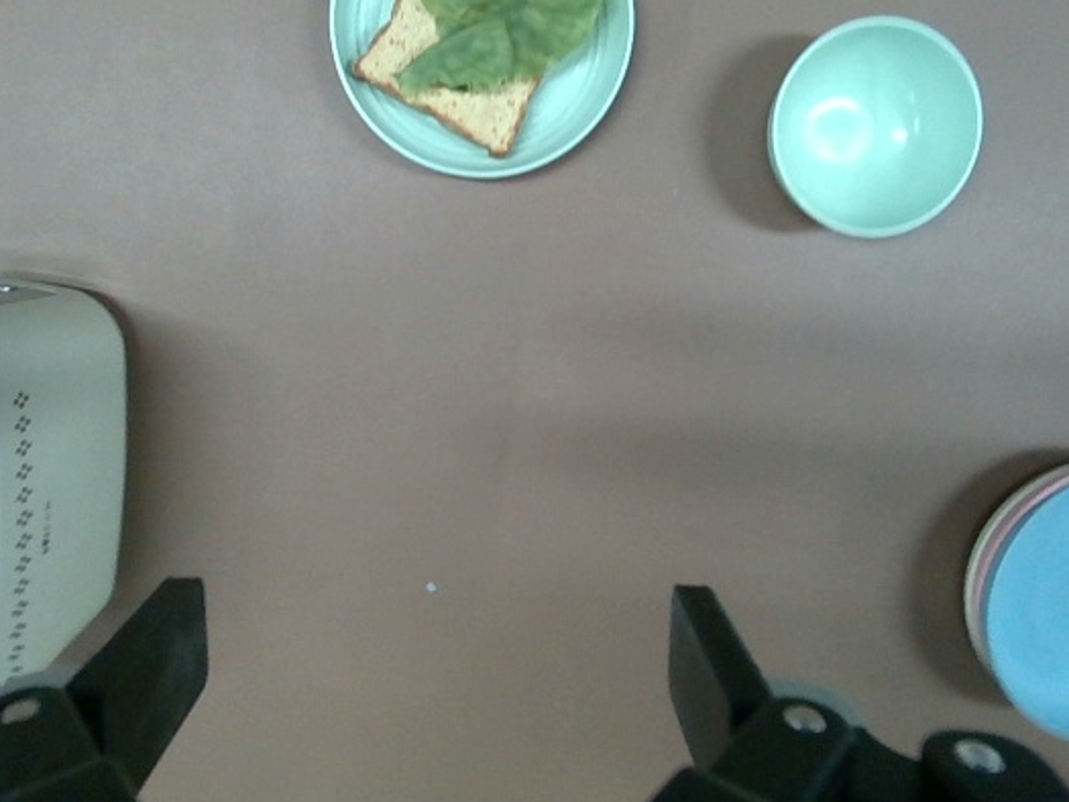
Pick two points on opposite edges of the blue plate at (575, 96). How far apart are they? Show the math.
Real size ≈ 19.9 cm
Opposite edges: (330, 20), (634, 20)
Size in pixels = 634 - 330 = 304 px
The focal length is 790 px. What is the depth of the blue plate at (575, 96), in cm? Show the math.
Distance from the camera = focal length · real size / size in pixels = 790 · 19.9 / 304 = 51.7 cm
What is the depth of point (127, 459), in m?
0.569
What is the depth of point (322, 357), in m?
0.562
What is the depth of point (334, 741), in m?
0.600
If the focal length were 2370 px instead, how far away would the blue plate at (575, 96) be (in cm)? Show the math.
Distance from the camera = focal length · real size / size in pixels = 2370 · 19.9 / 304 = 155.1 cm
